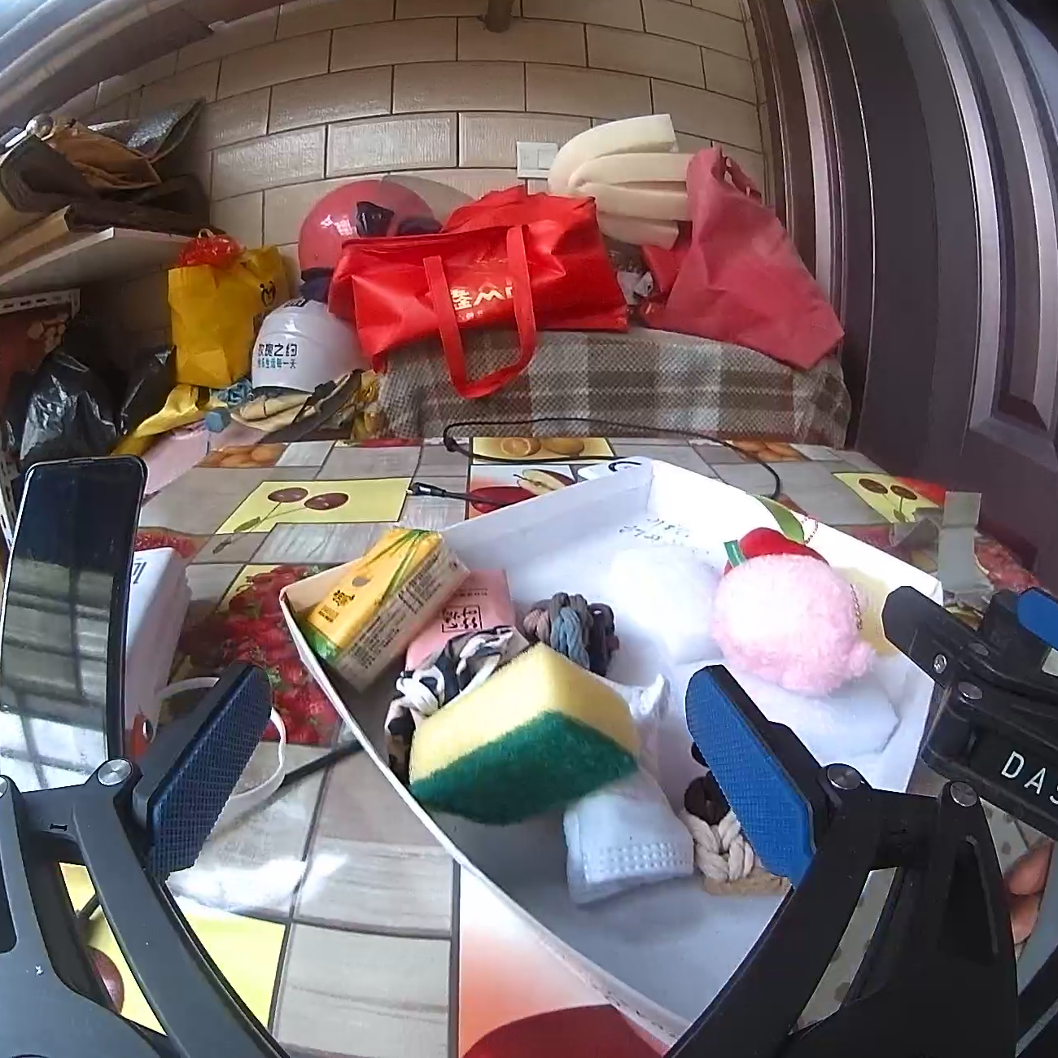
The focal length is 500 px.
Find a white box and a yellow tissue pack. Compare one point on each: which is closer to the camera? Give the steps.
White box: at (159, 595), depth ≈ 23.2 cm
Yellow tissue pack: at (386, 601), depth ≈ 19.9 cm
Compare the depths: 19.9 < 23.2
Closer to the camera: yellow tissue pack
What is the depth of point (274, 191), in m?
0.811
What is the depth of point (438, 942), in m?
0.119
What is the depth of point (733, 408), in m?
0.643
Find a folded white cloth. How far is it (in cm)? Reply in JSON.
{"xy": [626, 843], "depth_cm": 11.7}
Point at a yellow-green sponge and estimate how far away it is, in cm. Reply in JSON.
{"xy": [525, 736], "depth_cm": 11.6}
